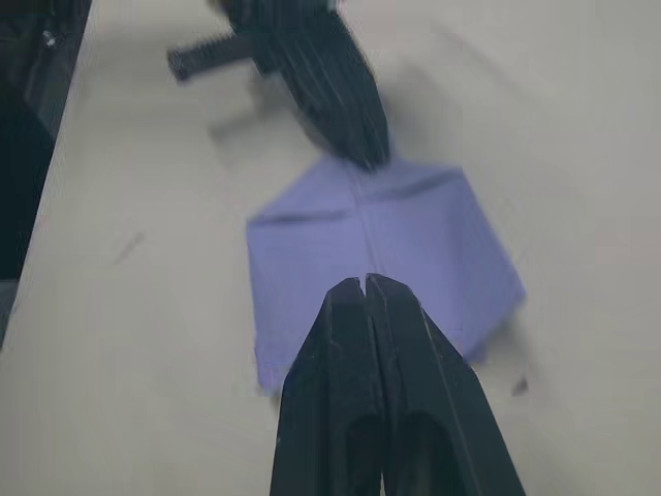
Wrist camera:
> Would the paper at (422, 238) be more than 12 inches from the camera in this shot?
No
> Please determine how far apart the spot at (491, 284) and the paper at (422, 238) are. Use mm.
The actual distance between the spot at (491, 284) and the paper at (422, 238) is close to 32 millimeters.
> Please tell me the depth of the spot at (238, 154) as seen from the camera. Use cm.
Measured from the camera, the spot at (238, 154) is 20.3 centimeters away.
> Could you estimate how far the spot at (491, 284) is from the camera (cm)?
Along the camera's viewing axis, the spot at (491, 284) is 15.1 centimeters out.
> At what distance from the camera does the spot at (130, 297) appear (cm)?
The spot at (130, 297) is at a depth of 16.1 centimeters.
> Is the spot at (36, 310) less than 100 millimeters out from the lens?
No
